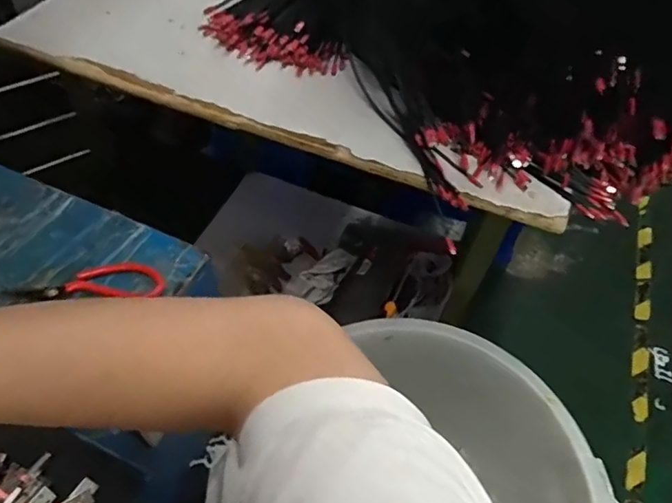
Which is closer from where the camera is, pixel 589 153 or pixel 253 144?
pixel 589 153

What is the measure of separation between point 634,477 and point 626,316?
48.9cm

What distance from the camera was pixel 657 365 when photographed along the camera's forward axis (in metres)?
1.452

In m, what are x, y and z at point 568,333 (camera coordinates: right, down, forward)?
(0.676, 0.242, 1.496)

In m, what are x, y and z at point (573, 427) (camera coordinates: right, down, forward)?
(0.350, 0.262, 0.749)

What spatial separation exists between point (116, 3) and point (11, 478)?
86.0 centimetres

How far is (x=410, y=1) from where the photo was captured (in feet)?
2.091

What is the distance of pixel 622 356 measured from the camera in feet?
4.801

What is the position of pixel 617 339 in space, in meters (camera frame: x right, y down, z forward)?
(0.819, 0.260, 1.494)

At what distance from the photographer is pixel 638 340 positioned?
59.10 inches

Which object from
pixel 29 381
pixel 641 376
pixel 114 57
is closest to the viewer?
pixel 29 381

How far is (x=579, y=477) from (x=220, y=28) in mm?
828

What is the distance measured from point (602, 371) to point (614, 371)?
0.034 meters

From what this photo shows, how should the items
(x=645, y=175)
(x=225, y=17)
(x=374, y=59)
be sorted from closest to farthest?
(x=645, y=175) → (x=374, y=59) → (x=225, y=17)

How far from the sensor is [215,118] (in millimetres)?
713

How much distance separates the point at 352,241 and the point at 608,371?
81.0cm

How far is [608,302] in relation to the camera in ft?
5.129

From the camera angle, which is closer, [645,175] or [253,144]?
[645,175]

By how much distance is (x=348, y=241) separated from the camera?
1.416 m

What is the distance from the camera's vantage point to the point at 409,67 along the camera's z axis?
0.674m

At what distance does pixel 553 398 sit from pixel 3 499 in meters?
0.701

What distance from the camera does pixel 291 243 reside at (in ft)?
4.662

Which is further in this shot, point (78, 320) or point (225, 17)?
point (225, 17)
